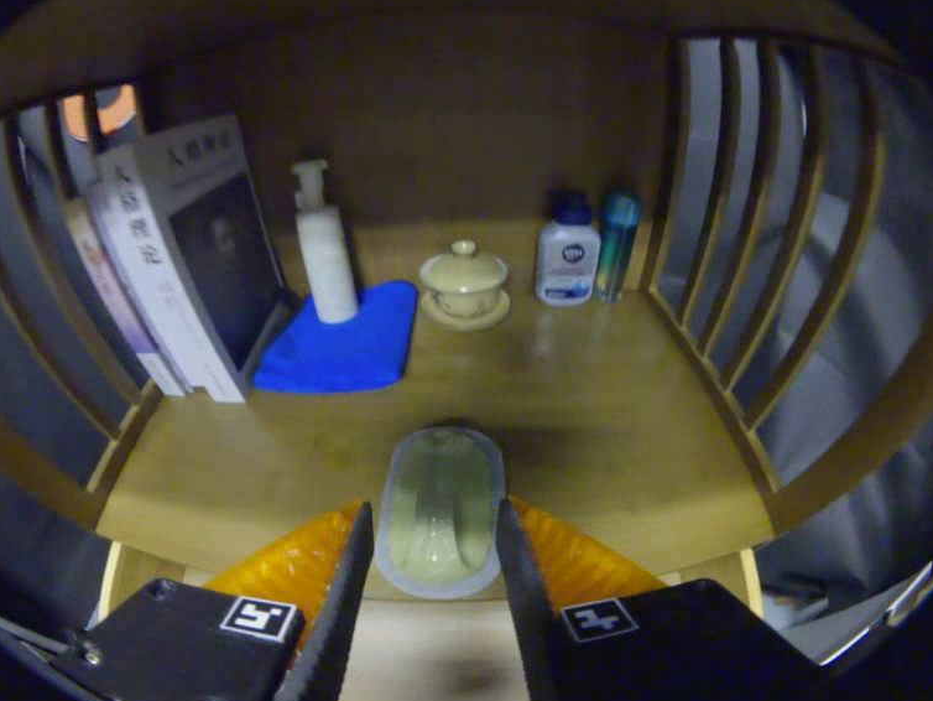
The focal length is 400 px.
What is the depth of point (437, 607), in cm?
19.5
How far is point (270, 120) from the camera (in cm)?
28.6
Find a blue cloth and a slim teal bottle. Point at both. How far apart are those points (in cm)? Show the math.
Blue cloth: pixel (342, 357), depth ≈ 33.6 cm
Slim teal bottle: pixel (623, 208), depth ≈ 33.3 cm
Gap in the image plane ≈ 30.6 cm
Depth gap = 33.6 − 33.3 = 0.3 cm
Straight-line distance = √(gap in the image plane² + depth gap²) = √(30.6² + 0.3²) = 30.6 cm
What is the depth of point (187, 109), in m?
0.236
